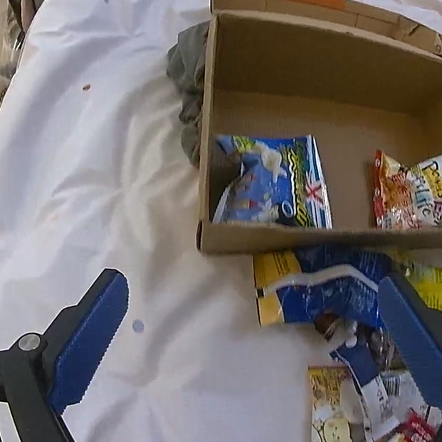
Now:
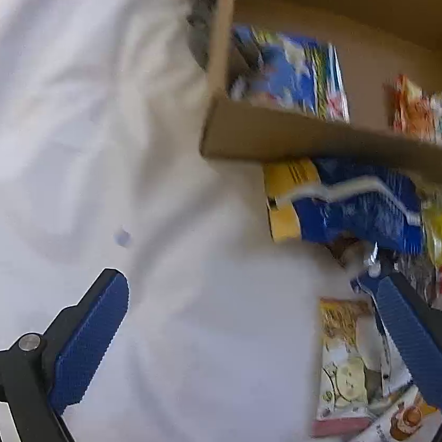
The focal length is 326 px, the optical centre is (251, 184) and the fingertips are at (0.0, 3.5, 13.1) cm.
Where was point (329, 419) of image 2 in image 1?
out of view
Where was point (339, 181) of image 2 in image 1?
[318, 269]
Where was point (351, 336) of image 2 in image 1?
[335, 396]
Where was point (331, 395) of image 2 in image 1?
out of view
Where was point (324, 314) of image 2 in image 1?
[312, 380]
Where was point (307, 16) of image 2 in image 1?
[286, 109]
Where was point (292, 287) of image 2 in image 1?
[281, 359]
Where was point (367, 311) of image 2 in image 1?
[348, 375]
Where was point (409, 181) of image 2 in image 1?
[385, 257]
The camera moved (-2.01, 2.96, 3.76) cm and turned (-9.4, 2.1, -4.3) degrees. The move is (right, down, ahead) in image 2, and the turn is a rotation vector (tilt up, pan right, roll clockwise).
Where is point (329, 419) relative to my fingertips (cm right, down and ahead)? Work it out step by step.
In image 1: out of view, so can't triangulate
Depth ≈ 16.1 cm
Right of the camera ≈ 4.9 cm
Down from the camera ≈ 14.7 cm
Offset = (right, down, depth) - fingertips = (4.9, 14.7, 16.1) - (0.0, 3.5, 13.1) = (4.9, 11.2, 3.0) cm
Between the fingers? no
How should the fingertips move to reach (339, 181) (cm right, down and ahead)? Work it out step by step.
In image 1: (318, 269)
Lens distortion: small
Without the rotation = (318, 269) rotated by (9.4, -2.1, 4.3) degrees = (300, 218)
Parallax in x = 300 - 339 = -39 px
Pixels from centre = 300 - 251 = 49 px
Depth = (focal length · move right - pixels from centre · move ahead) / parallax = (326 · (-2.01) - 49 · 3.76) / (-39) = (-655.26 - 184.24) / (-39) = -839.5 / (-39) = 21.5 cm
Right of the camera ≈ 6.0 cm
Down from the camera ≈ -0.2 cm
Offset = (right, down, depth) - fingertips = (6.0, -0.2, 21.5) - (0.0, 3.5, 13.1) = (6.0, -3.7, 8.4) cm
Between the fingers? no
